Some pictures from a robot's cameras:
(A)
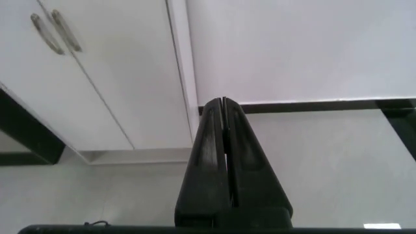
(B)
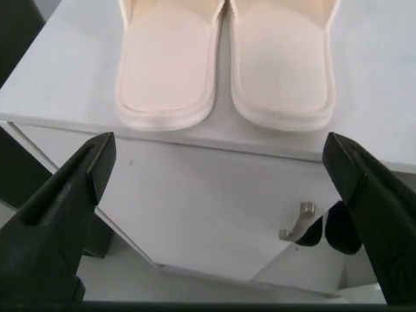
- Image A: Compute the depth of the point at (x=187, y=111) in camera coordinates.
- Approximately 83.1 centimeters
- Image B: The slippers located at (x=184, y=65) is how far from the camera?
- Approximately 29.4 centimeters
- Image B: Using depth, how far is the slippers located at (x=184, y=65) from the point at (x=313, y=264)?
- Approximately 75.4 centimeters
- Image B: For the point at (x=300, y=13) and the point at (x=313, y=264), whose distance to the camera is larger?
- The point at (x=313, y=264)
